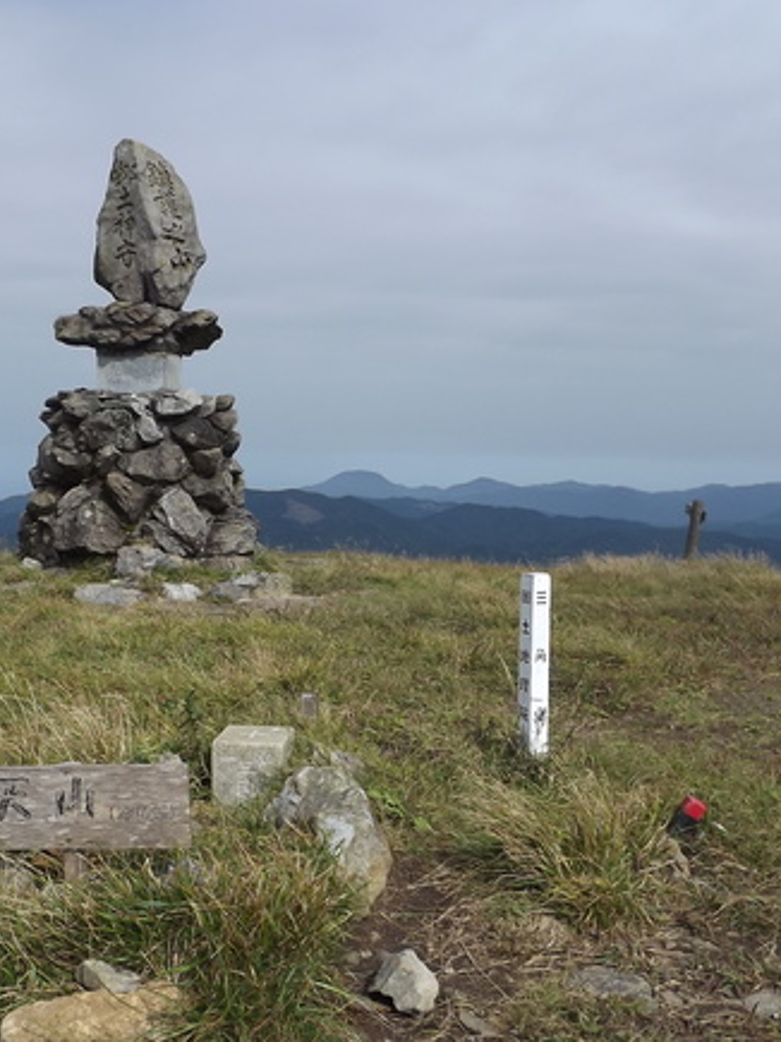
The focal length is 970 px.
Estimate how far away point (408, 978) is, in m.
3.25
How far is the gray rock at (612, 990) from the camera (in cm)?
335.4
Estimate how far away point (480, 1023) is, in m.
3.16
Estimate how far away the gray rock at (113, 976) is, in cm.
310.2
